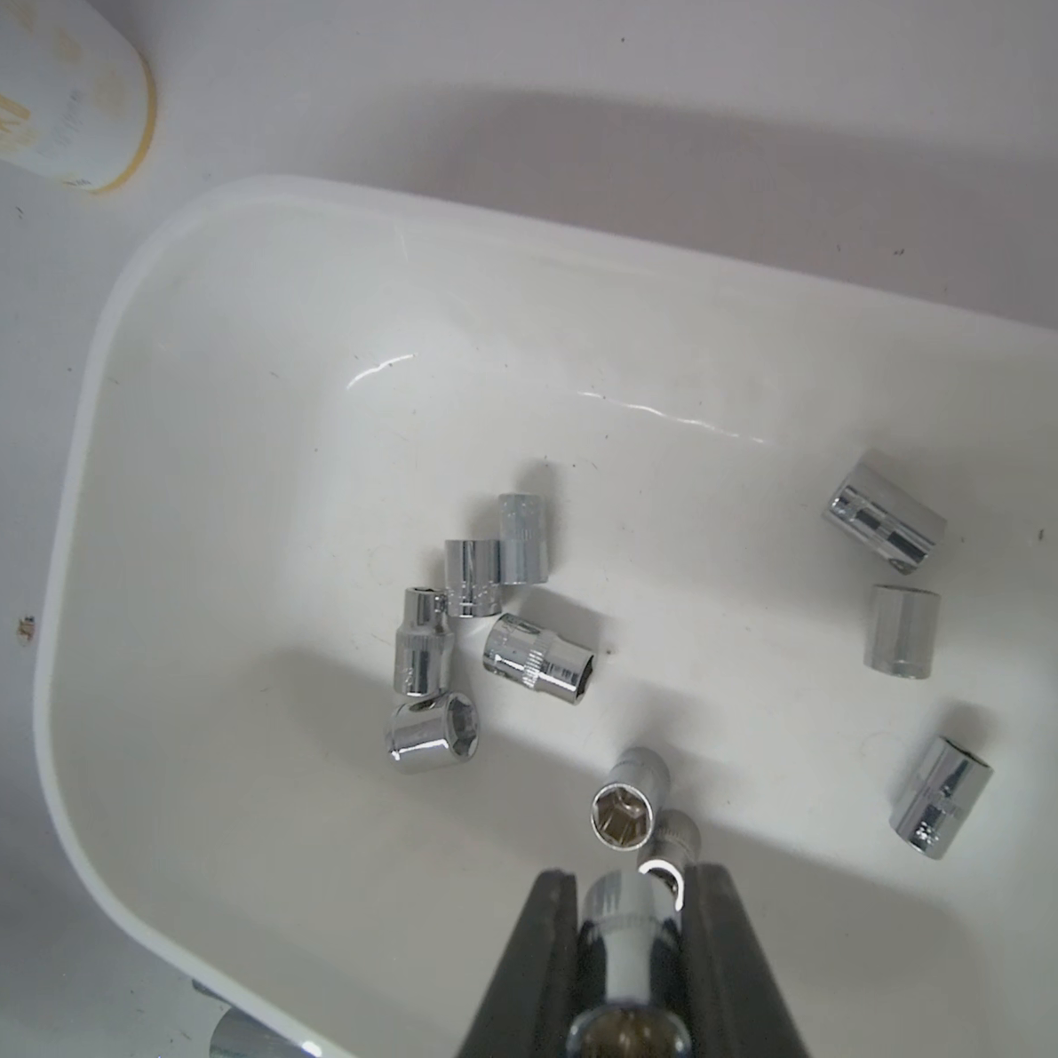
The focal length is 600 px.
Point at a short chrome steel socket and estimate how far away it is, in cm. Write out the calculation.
Pixel: (529, 656)
Edge pixels: (486, 637), (588, 678)
Size in pixels = sqrt((588 - 486)^2 + (678 - 637)^2) = 110 px
Real size ≈ 3.2 cm
Depth = focal length * real size / size in pixels = 600 * 3.2 / 110 = 17.5 cm
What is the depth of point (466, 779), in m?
0.19
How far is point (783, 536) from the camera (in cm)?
16.1
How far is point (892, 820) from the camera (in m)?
0.15
